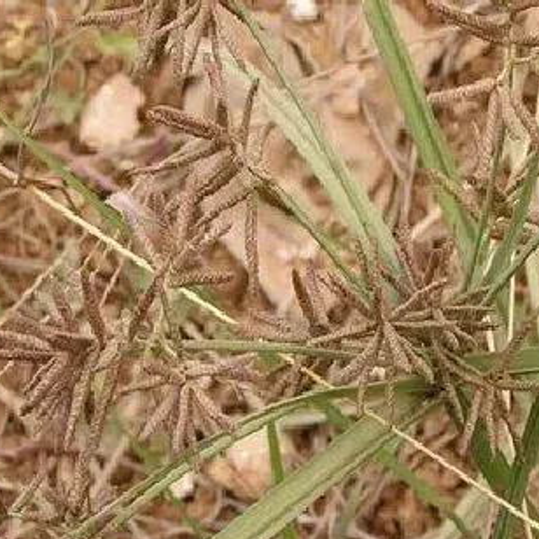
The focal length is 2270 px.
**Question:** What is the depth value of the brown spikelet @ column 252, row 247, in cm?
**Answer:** The brown spikelet @ column 252, row 247 sits about 54.7 cm away.

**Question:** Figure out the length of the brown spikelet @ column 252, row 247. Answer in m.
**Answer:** I make the brown spikelet @ column 252, row 247 about 0.027 m.

